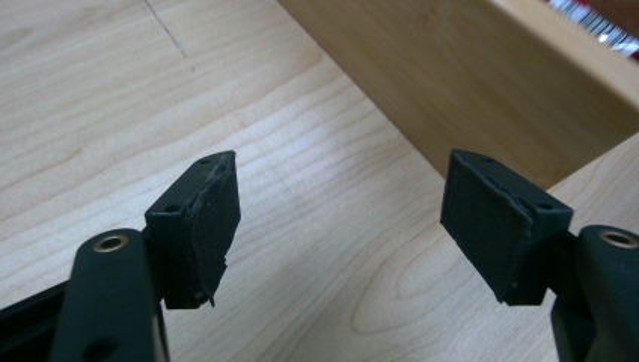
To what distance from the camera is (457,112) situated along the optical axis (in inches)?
4.80

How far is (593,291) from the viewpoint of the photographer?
57mm

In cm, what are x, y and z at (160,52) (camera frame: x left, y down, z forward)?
(8.6, -7.0, 17.6)

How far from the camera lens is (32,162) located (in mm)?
142

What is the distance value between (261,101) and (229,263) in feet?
0.27

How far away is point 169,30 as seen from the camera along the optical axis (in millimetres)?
184

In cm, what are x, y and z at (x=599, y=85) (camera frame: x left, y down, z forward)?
(-6.8, -2.4, 7.9)

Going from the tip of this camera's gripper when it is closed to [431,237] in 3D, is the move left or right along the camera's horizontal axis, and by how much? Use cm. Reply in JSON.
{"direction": "right", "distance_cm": 3.7}

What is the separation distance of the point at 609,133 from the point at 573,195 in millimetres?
81

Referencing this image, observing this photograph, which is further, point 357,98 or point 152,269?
point 357,98

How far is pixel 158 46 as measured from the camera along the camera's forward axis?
0.584ft

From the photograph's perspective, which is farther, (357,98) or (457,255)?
(357,98)

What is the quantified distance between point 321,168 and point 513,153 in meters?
0.07

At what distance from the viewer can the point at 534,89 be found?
0.09m

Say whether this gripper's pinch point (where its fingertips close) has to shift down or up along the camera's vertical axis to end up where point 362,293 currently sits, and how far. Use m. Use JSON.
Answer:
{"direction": "down", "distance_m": 0.041}

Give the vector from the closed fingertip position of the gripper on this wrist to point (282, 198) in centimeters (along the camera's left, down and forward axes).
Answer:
(2.6, 0.5, 2.9)

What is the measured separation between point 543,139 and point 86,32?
225 millimetres

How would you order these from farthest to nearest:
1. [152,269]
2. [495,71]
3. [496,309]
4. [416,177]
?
[416,177]
[496,309]
[495,71]
[152,269]

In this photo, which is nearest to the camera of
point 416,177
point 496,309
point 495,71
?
point 495,71

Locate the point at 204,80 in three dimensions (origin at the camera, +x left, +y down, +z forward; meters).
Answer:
(0.060, -0.052, 0.168)

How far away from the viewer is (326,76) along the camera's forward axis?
0.17 metres

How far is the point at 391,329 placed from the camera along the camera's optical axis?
0.12m

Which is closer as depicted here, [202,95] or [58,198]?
[58,198]

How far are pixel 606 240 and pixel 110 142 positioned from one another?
0.18m

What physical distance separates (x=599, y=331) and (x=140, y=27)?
0.741 feet

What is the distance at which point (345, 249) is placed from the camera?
13.2 cm

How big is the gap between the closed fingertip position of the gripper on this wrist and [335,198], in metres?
0.03
